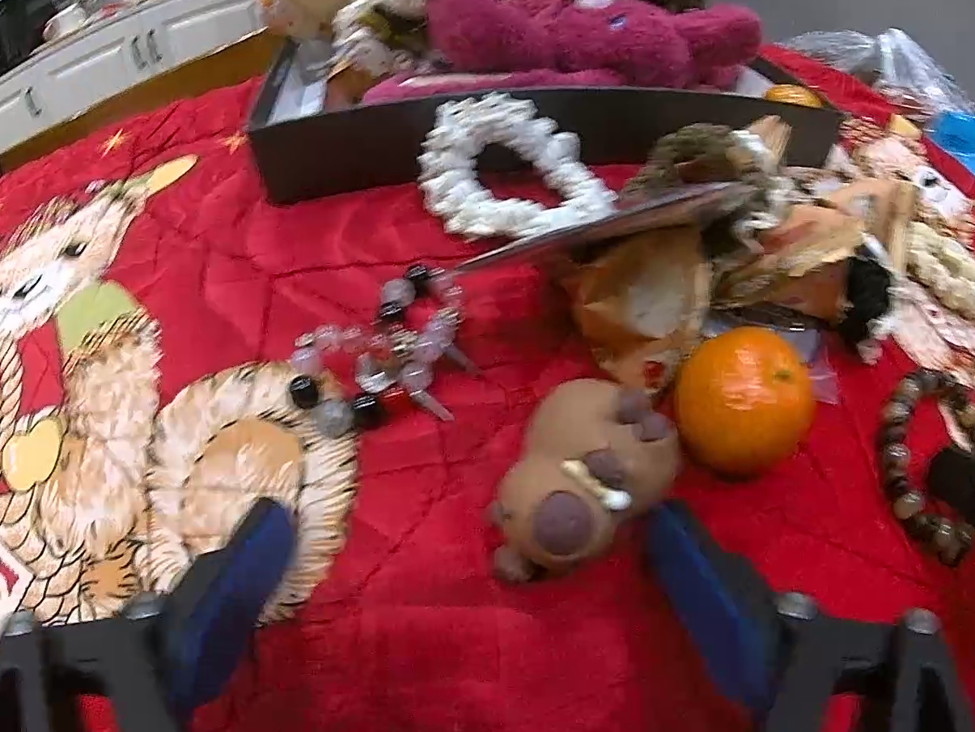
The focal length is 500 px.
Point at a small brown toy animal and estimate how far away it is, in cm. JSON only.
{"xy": [581, 491], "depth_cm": 9.5}
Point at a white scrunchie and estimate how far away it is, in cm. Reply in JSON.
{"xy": [512, 175], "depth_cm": 19.4}
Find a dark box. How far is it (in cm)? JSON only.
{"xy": [350, 159], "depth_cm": 18.7}
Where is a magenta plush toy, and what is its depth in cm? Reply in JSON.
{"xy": [593, 29], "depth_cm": 19.6}
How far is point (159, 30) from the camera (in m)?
1.02
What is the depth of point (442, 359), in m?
0.14
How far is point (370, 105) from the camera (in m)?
0.17
